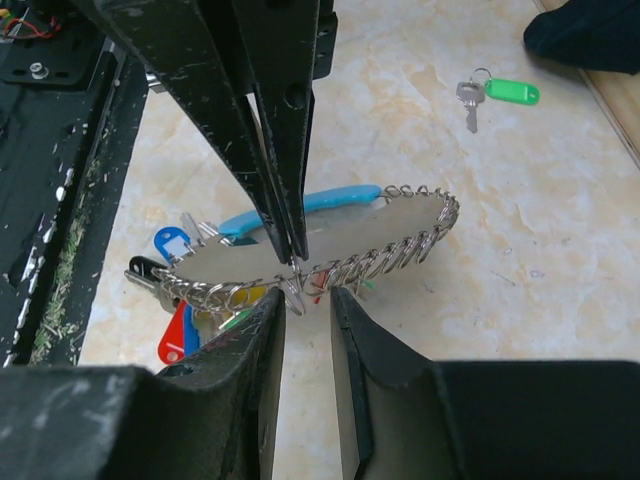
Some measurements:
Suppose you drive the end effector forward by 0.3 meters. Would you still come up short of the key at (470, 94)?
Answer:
nope
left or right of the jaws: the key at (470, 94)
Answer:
right
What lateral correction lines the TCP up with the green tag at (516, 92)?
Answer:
right by 0.177 meters
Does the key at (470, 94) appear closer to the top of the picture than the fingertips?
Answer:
yep
